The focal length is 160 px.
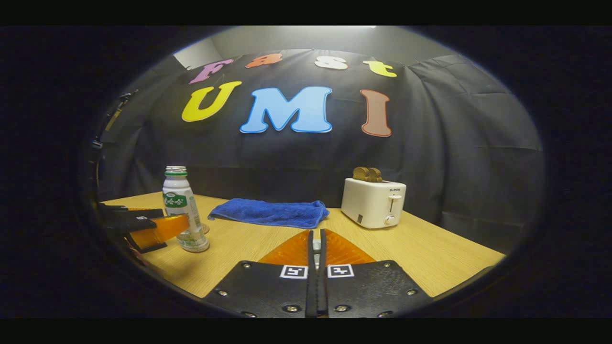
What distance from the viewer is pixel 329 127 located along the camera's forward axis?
553 millimetres

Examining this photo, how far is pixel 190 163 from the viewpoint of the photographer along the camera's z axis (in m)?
0.594

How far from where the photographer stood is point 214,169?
59.7 centimetres

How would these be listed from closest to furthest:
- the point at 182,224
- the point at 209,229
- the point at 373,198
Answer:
the point at 182,224
the point at 209,229
the point at 373,198

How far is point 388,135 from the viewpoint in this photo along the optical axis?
0.568m

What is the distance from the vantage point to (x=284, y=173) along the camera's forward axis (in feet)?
1.943

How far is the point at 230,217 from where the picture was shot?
1.340ft

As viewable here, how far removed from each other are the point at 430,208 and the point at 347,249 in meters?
0.657

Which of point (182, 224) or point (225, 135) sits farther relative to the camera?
point (225, 135)

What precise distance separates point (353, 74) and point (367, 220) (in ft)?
2.450

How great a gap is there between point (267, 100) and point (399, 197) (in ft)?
2.012

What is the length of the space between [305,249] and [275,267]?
3.5cm

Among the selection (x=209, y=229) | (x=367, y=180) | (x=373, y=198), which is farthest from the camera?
(x=367, y=180)

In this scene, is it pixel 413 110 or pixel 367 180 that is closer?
pixel 367 180

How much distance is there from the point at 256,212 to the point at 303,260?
0.363 m

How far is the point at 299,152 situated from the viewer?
572 mm

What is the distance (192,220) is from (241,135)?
0.471m

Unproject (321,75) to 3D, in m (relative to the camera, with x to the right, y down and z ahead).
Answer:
(0.088, -0.582, 0.548)

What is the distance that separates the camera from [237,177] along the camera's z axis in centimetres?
60.2

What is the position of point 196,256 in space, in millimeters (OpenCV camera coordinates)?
(-186, 138, 201)

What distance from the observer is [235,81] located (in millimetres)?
548

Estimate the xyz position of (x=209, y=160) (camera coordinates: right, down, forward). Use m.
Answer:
(-0.404, -0.133, 0.588)

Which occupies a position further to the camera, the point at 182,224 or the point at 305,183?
the point at 305,183
